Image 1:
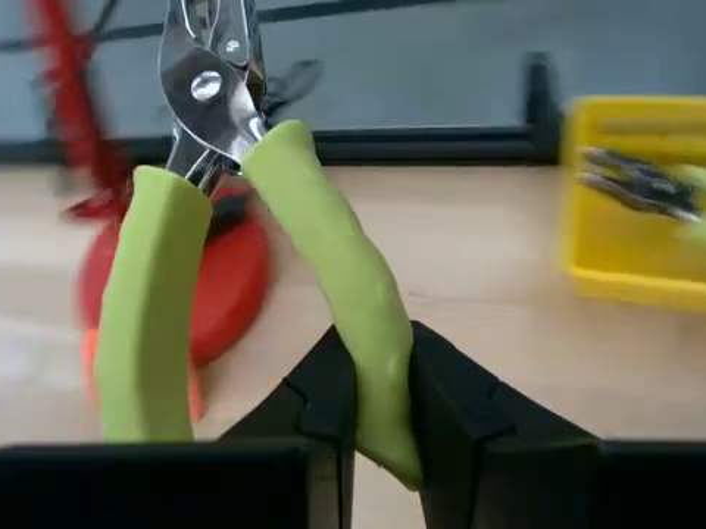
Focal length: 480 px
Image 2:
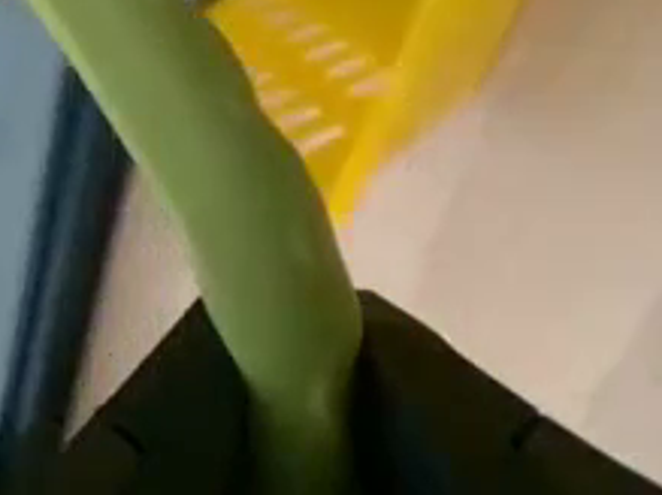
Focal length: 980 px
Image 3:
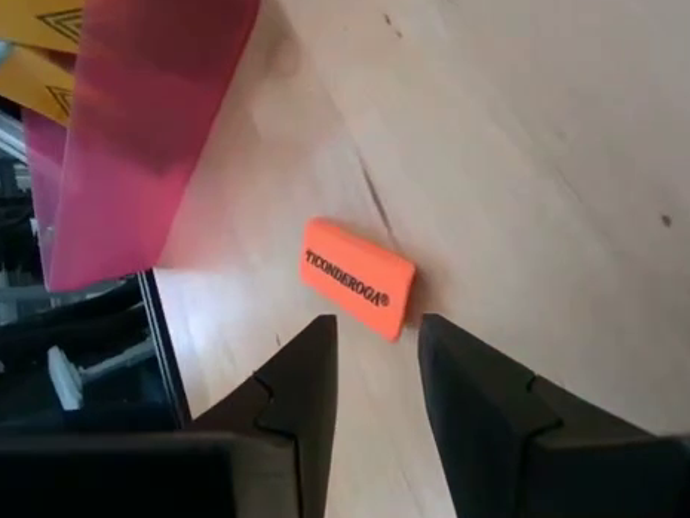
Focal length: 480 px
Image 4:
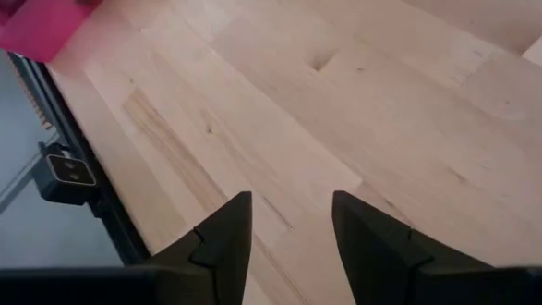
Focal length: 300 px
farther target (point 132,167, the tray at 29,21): tray at 29,21
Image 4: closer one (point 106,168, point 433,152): point 433,152
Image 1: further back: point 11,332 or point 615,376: point 11,332
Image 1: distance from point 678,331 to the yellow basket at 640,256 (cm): 4.7
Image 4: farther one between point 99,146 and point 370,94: point 99,146
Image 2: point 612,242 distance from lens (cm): 21.4
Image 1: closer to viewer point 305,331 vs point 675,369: point 675,369
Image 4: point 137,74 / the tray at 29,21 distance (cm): 19.0
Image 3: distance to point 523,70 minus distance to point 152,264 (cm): -23.8
